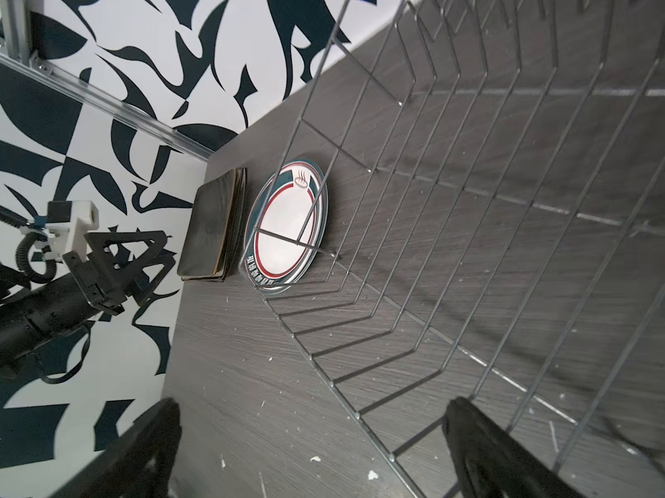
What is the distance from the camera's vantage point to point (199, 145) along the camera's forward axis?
2.603 feet

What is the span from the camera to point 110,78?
1.935 ft

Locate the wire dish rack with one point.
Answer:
(494, 216)

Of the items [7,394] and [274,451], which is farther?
[7,394]

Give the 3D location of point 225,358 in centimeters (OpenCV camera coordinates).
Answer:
(-19.1, 18.2, 48.2)

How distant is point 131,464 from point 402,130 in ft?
1.157

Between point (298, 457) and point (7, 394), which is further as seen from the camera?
point (7, 394)

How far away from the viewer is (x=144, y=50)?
519mm

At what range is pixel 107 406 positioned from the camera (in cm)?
60.7

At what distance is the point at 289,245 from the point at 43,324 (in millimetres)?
300

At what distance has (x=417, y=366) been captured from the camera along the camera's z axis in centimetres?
26.3

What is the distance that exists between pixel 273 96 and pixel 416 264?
49.7 cm

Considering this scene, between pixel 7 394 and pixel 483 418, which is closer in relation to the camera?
pixel 483 418

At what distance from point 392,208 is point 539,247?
0.140m

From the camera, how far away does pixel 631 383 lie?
176 mm

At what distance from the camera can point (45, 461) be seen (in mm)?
523

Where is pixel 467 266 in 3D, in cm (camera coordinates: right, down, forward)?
(11.6, 1.5, 25.3)

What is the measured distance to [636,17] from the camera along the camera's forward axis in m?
0.219
